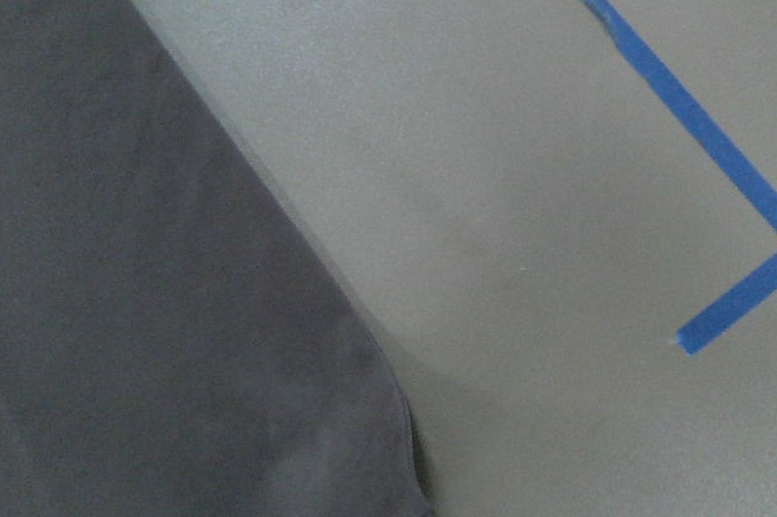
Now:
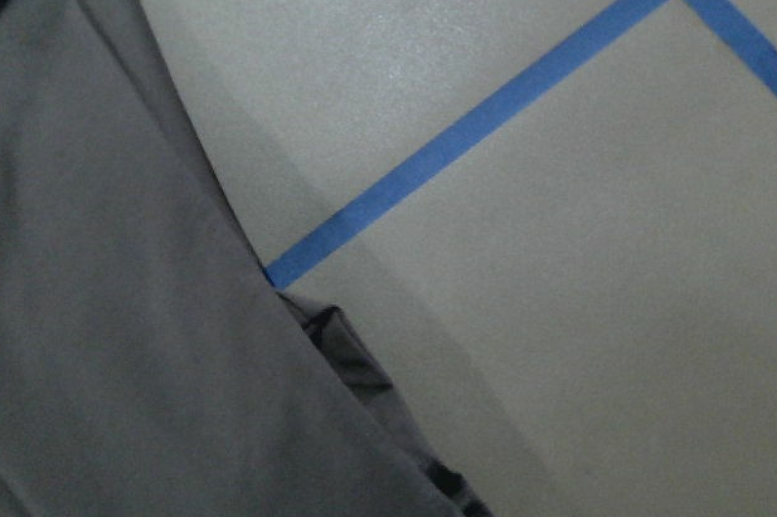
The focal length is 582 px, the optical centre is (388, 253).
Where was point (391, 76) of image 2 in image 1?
out of view
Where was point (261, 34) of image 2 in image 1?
out of view
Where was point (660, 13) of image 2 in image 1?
out of view
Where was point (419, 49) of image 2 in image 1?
out of view
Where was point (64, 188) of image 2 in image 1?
out of view
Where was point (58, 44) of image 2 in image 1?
out of view
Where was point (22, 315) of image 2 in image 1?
out of view
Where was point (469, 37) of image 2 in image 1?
out of view
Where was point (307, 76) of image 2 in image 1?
out of view
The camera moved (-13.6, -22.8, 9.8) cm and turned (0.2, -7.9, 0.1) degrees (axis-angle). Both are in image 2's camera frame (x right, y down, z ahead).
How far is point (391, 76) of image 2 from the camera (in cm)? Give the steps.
Same point in image 1: out of view, so can't triangulate
Depth: about 19.5 cm
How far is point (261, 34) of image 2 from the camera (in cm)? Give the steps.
Same point in image 1: out of view, so can't triangulate
Depth: about 20.7 cm
